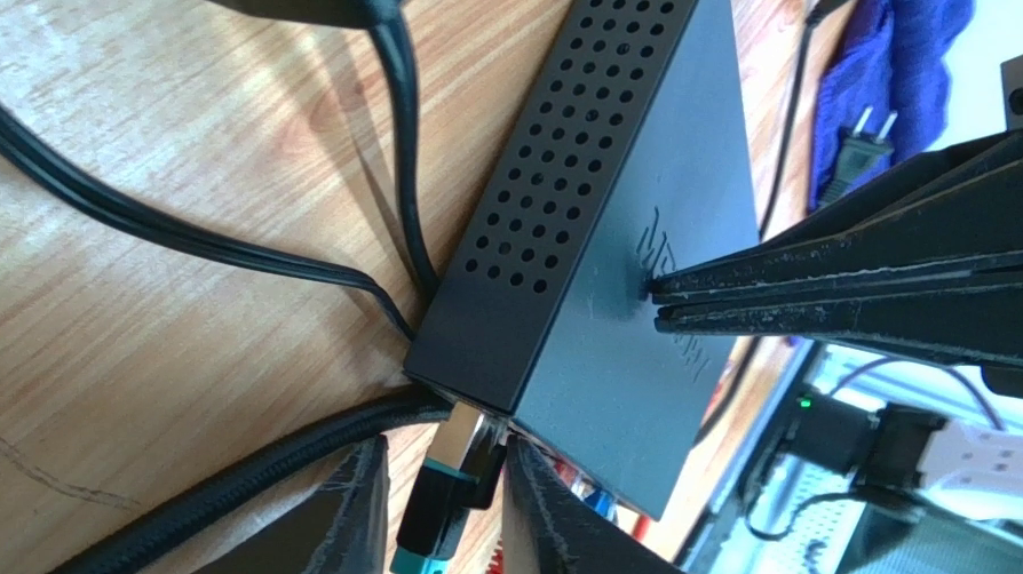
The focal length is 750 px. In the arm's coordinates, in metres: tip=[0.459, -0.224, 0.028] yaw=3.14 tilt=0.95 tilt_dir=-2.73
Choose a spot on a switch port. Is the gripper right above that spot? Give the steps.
Switch port: at (489, 414)
Going straight down, the gripper lands at: (444, 456)
Error right in the image ≈ -0.001 m
Error up in the image ≈ 0.016 m
Image right, in the arm's axes = (cos(yaw), sin(yaw)) = (cos(3.14), sin(3.14)) = (-1.000, 0.002)
Image up, in the arm's axes = (-sin(yaw), cos(yaw)) = (-0.002, -1.000)
Move = error right × image right + error up × image up = -0.001 × (-1.000, 0.002) + 0.016 × (-0.002, -1.000) = (0.001, -0.016) m
Target = tip + move = (0.459, -0.224) + (0.001, -0.016) = (0.460, -0.240) m
Distance to move = √(0.001² + (-0.016)²) = 0.016 m
Lined up (within 0.02 m)? 0.016 < 0.02, so yes
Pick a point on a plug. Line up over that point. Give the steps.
Plug: at (439, 523)
Going straight down, the gripper lands at: (444, 456)
Error right in the image ≈ -0.012 m
Error up in the image ≈ -0.005 m
Image right, in the arm's axes = (cos(yaw), sin(yaw)) = (cos(3.14), sin(3.14)) = (-1.000, 0.002)
Image up, in the arm's axes = (-sin(yaw), cos(yaw)) = (-0.002, -1.000)
Move = error right × image right + error up × image up = -0.012 × (-1.000, 0.002) + (-0.005) × (-0.002, -1.000) = (0.012, 0.005) m
Target = tip + move = (0.459, -0.224) + (0.012, 0.005) = (0.471, -0.219) m
Distance to move = √(0.012² + 0.005²) = 0.013 m
Lined up to begin with (within 0.02 m)? 0.013 < 0.02, so yes
